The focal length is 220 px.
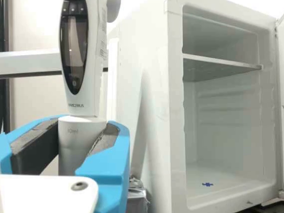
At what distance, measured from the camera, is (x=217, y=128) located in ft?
2.198

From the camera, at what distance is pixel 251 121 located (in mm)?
566

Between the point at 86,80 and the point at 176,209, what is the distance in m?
0.329

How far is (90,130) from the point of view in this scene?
12.0 centimetres

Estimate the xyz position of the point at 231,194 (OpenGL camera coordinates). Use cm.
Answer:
(18.6, -18.2, -44.5)

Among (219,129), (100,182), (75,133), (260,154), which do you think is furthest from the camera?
(219,129)

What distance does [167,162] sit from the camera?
1.226 ft

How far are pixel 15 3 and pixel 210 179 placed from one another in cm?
141.1

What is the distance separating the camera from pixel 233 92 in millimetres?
615

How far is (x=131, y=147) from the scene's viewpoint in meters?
0.497

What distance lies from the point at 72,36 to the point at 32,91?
1.258 metres

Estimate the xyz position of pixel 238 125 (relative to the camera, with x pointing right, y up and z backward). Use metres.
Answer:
(0.270, -0.052, -0.600)

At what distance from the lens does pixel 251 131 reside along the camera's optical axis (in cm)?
56.6

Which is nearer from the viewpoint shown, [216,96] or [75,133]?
[75,133]

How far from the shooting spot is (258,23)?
1.641 feet

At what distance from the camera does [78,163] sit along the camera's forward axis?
0.123m

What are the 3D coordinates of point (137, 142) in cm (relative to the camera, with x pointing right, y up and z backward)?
(-1.0, -7.9, -47.2)

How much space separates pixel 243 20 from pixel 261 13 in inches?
2.75

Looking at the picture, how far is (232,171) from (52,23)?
120.4cm

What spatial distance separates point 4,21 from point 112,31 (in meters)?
1.001

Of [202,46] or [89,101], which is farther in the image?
[202,46]

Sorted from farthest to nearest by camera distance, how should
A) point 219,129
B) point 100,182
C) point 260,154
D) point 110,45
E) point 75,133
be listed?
point 219,129
point 260,154
point 110,45
point 75,133
point 100,182

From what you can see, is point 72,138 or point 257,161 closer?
point 72,138
